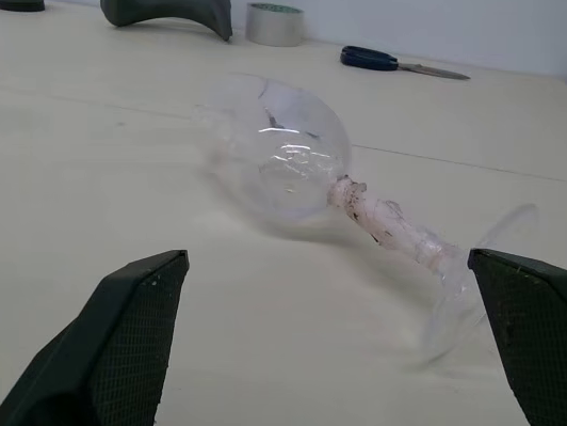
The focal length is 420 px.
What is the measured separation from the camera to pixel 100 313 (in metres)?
0.067

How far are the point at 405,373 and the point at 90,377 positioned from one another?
0.442 ft

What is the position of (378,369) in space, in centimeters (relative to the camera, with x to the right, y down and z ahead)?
(3.8, 6.2, 16.2)

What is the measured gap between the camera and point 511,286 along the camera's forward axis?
0.278ft

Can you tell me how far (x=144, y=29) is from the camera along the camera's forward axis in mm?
578

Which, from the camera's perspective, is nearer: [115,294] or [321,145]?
[115,294]

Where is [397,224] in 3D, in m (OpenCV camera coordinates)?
(0.052, 0.005, 0.192)

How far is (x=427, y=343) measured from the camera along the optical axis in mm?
173

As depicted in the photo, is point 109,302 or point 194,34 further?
point 194,34

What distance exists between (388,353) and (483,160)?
25.1cm

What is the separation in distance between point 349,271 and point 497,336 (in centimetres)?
12.2

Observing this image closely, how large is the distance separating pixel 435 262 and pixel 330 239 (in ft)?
0.215

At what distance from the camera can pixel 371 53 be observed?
22.92 inches

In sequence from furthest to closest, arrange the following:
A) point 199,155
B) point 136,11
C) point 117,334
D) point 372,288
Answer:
point 136,11, point 199,155, point 372,288, point 117,334

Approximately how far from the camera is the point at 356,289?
200 millimetres

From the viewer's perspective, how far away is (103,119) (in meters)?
0.328

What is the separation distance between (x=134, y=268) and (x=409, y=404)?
0.117 meters

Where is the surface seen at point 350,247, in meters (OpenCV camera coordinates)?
(0.037, 0.019, 0.229)

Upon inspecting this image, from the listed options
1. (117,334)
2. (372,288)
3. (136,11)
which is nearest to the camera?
(117,334)

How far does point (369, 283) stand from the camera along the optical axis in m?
0.204

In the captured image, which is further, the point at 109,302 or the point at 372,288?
the point at 372,288

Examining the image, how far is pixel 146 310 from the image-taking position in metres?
0.076

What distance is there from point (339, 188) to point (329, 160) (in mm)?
15
